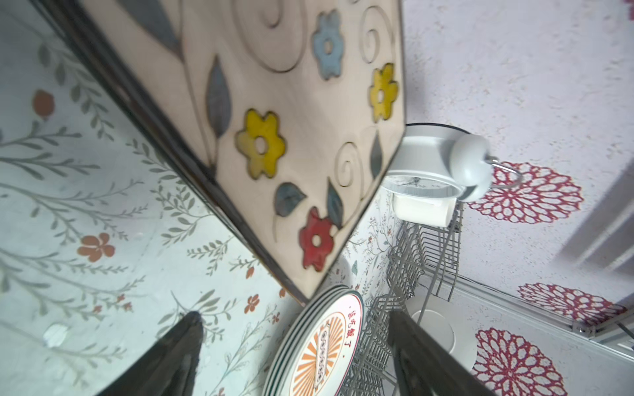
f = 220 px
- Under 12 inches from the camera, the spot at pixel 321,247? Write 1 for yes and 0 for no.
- 1
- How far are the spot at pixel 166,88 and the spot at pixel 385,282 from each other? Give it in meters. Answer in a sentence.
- The spot at pixel 385,282 lies at a distance from the spot at pixel 166,88 of about 0.473 meters.
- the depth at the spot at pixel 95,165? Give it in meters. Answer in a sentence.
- The distance from the camera to the spot at pixel 95,165 is 0.102 meters.
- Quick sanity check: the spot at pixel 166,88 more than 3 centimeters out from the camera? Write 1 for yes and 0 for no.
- 1
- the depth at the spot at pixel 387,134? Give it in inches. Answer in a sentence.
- In camera coordinates, the spot at pixel 387,134 has a depth of 7.9 inches.
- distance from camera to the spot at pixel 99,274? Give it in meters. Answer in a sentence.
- Along the camera's viewing axis, the spot at pixel 99,274 is 0.111 meters out.
